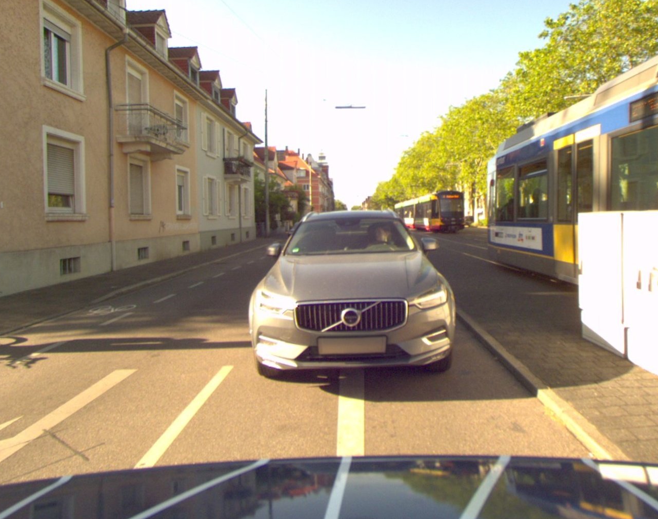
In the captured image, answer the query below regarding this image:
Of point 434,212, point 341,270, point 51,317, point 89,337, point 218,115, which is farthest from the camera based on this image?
point 434,212

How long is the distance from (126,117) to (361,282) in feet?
43.4

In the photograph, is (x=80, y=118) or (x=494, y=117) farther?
(x=494, y=117)

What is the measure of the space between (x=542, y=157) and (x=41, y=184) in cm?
1105

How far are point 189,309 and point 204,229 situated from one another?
14416 mm

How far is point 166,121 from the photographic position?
1562cm

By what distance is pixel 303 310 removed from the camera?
4005 mm

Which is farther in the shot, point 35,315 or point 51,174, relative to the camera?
point 51,174

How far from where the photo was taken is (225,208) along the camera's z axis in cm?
2693

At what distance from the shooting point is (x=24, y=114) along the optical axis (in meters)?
10.5

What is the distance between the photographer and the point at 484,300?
8.49 metres

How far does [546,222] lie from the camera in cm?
850

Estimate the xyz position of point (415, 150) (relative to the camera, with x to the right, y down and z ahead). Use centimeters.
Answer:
(1414, -1802, 7482)

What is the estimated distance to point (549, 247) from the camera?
828 cm

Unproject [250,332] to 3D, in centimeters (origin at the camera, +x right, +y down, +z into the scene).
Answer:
(-68, 62, 418)

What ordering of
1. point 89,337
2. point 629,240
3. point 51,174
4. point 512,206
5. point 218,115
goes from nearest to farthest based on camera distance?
point 629,240 < point 89,337 < point 512,206 < point 51,174 < point 218,115

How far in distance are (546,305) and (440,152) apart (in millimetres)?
60346

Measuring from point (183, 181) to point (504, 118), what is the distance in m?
29.7

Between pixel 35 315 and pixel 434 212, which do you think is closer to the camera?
pixel 35 315

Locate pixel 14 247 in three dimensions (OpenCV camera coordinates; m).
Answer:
(-6.75, -0.29, 10.34)

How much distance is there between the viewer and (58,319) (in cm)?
881

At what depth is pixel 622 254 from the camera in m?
4.28

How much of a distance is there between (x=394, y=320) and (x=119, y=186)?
523 inches
